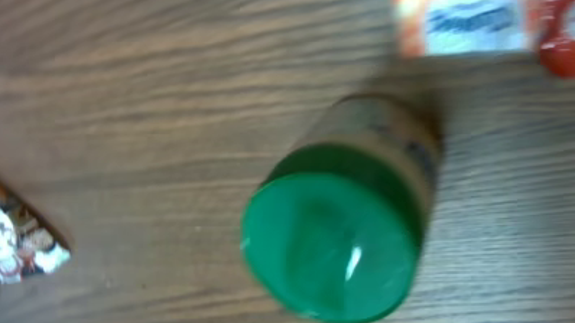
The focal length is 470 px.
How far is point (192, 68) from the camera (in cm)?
23.7
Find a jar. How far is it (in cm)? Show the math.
Position in the image: (335, 244)
Edges: (264, 182), (429, 223)
Span in pixels = sqrt((429 - 264)**2 + (223 - 182)**2) = 170 px
Physical span ~ 5.8 cm
Depth = focal length * physical span / span in pixels = 470 * 5.8 / 170 = 16.0 cm
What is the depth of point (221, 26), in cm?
22.0
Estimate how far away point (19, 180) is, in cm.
32.4
